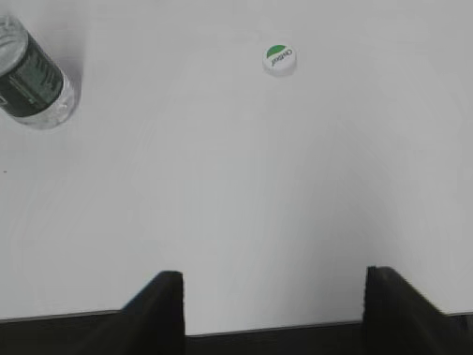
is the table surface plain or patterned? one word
plain

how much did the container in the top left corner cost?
can't tell from the photo

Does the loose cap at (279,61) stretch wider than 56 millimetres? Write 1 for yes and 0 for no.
0

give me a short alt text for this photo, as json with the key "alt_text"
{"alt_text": "a clear container with a dark label and a small round cap on a white tabletop, with black gripper fingers at the bottom edge"}

